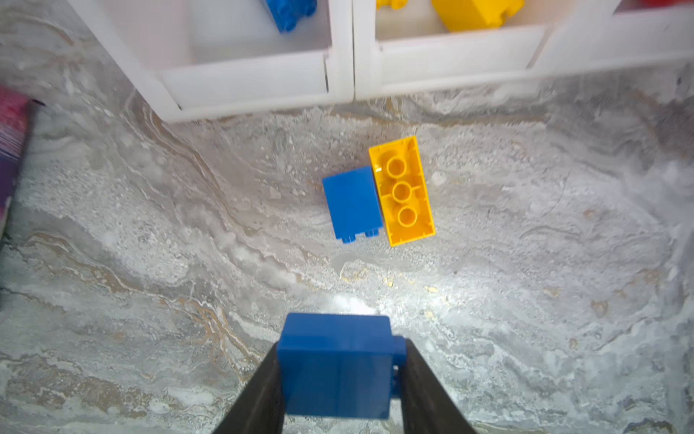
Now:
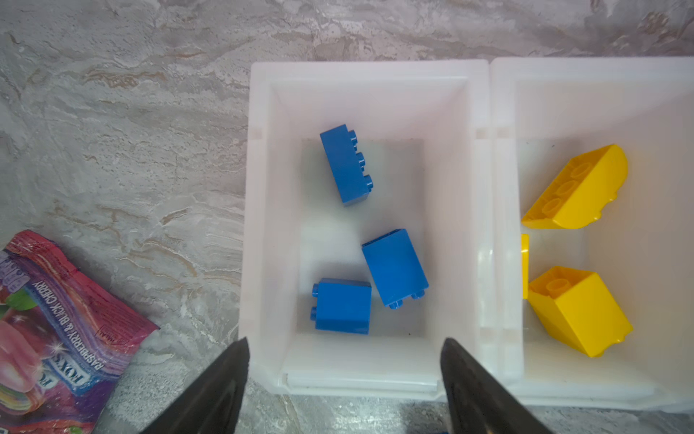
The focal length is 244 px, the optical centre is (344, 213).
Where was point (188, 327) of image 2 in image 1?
[79, 105]
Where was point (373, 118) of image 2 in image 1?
out of view
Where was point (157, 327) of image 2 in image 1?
[39, 100]
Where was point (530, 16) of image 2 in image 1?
out of view
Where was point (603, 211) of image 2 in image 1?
out of view
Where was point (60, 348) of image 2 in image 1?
out of view
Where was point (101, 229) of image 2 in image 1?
out of view
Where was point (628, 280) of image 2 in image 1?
out of view
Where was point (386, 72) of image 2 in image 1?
out of view
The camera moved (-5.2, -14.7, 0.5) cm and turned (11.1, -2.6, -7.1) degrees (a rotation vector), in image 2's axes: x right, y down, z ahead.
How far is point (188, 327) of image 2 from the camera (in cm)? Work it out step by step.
Match in image 1: (79, 105)
Lens distortion: small, but non-square pixels can throw off triangulation
Estimated depth ≈ 19.5 cm
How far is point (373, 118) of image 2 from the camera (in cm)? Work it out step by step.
Match in image 1: out of view, so can't triangulate
Estimated depth ≈ 16.0 cm
